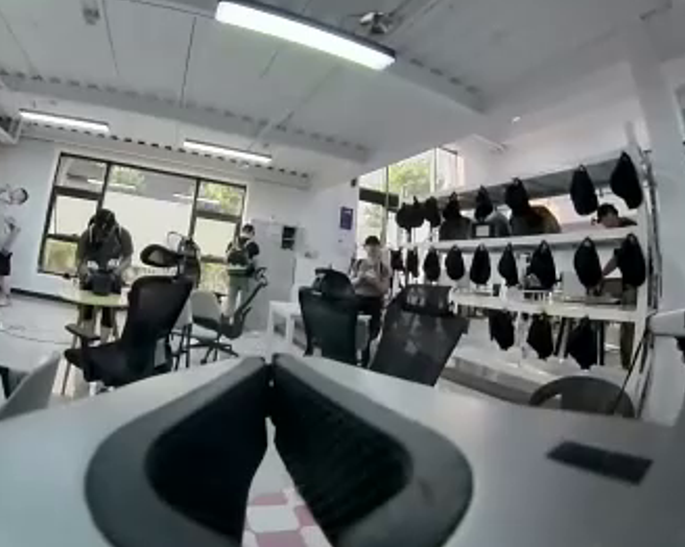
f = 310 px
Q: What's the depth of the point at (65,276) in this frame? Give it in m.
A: 3.54
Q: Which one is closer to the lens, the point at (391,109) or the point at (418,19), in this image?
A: point at (418,19)
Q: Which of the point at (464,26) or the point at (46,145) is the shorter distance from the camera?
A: point at (464,26)
